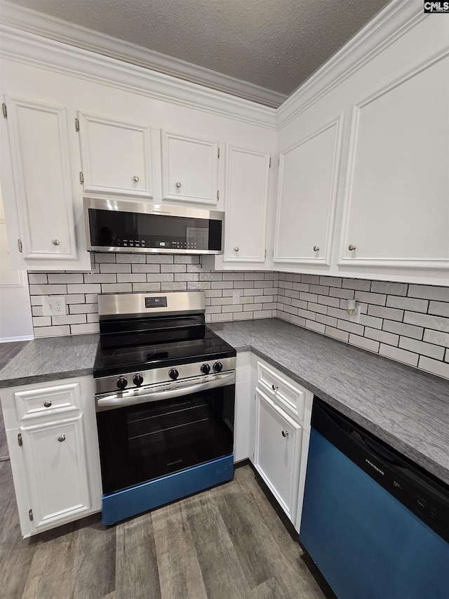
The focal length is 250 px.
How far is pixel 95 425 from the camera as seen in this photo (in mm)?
1311

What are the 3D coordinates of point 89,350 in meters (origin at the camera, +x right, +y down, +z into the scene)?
(-0.79, 0.30, 1.45)

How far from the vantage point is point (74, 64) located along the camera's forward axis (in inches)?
50.4

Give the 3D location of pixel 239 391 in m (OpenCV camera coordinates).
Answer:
(0.10, 0.60, 1.63)

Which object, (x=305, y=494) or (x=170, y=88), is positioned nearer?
(x=305, y=494)

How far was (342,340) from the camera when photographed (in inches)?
65.3

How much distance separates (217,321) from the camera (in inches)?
83.3

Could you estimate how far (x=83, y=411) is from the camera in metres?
1.28

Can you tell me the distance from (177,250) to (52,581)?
5.65 ft

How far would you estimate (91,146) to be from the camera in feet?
4.49

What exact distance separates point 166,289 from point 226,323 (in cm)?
57

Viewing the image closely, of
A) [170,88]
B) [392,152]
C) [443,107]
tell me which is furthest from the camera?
[170,88]

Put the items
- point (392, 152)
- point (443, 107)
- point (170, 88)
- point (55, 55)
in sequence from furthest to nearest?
1. point (170, 88)
2. point (55, 55)
3. point (392, 152)
4. point (443, 107)

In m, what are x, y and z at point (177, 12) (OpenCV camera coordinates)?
(-0.24, -1.43, 1.24)

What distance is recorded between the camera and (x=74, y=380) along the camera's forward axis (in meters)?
1.23

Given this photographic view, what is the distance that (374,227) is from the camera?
113 cm

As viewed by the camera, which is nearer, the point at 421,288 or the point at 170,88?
the point at 421,288

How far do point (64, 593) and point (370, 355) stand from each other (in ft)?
6.16

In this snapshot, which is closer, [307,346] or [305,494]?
[305,494]

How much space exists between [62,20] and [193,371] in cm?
200

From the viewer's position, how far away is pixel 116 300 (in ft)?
5.62

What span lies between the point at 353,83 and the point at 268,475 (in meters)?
2.19

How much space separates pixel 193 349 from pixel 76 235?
946 millimetres
